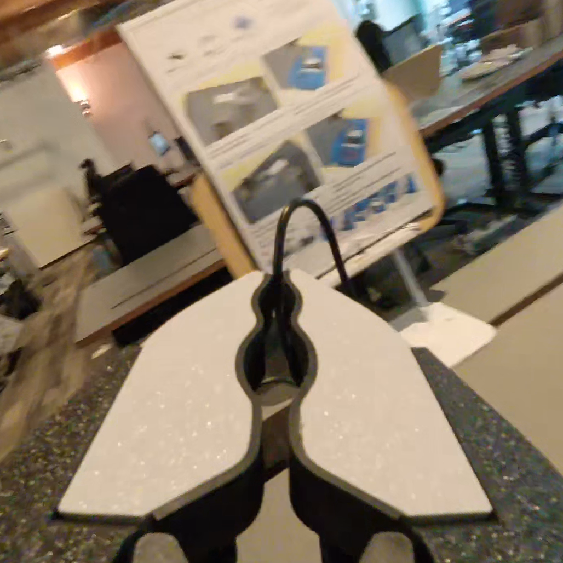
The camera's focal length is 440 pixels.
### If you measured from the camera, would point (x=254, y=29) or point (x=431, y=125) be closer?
point (x=254, y=29)

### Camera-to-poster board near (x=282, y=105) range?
roughly 0.632 meters

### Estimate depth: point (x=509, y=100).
roughly 2.144 meters

